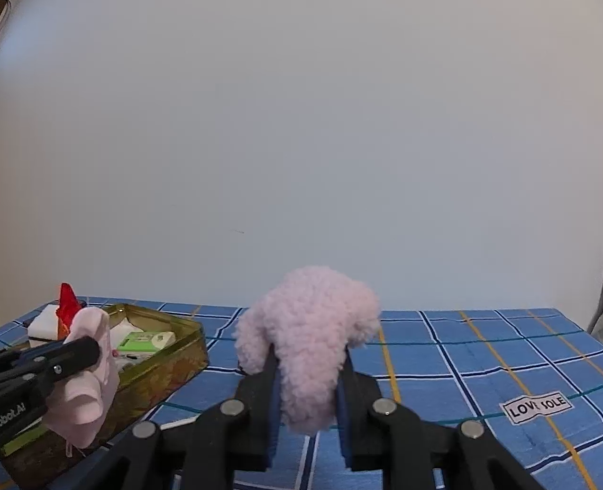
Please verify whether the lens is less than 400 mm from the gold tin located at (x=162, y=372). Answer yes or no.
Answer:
yes
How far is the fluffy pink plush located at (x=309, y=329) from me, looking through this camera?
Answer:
about 109 mm
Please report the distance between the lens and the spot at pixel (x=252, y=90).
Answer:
about 458 mm
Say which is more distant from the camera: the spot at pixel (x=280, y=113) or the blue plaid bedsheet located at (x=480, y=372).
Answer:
the spot at pixel (x=280, y=113)
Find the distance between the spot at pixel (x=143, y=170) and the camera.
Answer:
about 503 mm
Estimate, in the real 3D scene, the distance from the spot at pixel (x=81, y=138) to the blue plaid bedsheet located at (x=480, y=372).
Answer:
about 867 mm
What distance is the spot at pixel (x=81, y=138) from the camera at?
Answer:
about 506 mm
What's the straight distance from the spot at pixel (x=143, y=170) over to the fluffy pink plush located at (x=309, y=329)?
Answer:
about 537 mm
